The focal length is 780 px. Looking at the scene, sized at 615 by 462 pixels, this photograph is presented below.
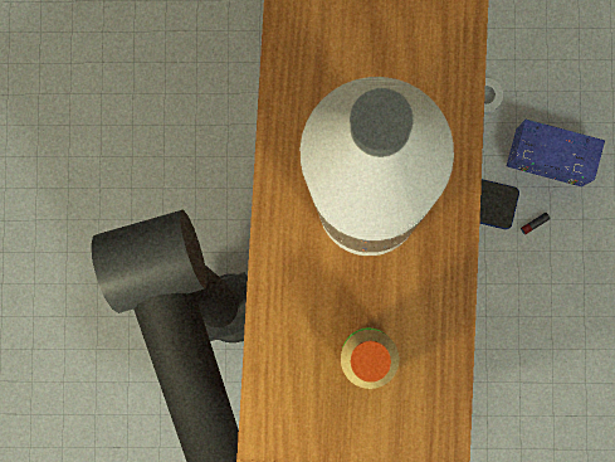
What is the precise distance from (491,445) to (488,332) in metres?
0.18

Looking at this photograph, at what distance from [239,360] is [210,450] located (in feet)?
1.50

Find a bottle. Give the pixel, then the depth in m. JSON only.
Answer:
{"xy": [375, 161], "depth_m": 0.392}

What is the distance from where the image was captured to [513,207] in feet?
4.26

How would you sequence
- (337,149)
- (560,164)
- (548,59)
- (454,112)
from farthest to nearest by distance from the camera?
(548,59) > (560,164) > (454,112) > (337,149)

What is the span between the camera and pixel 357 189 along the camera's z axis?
41.5 centimetres

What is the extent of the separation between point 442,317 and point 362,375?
0.12m

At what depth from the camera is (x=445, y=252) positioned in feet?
2.20

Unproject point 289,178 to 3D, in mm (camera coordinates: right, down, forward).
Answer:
(-15, -46, 684)

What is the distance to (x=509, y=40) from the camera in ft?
4.38

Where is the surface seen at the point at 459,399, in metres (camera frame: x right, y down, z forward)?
(0.130, 0.144, 0.657)

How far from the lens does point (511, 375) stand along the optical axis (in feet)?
4.20

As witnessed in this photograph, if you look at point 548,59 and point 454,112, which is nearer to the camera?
point 454,112

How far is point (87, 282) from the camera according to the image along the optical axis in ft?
4.39

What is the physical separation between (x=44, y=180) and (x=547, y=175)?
33.66 inches

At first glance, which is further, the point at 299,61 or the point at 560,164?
the point at 560,164

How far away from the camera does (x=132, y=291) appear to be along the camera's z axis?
796mm

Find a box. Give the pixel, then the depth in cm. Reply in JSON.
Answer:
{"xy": [555, 152], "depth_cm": 123.9}

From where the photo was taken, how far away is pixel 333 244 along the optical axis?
0.68 meters
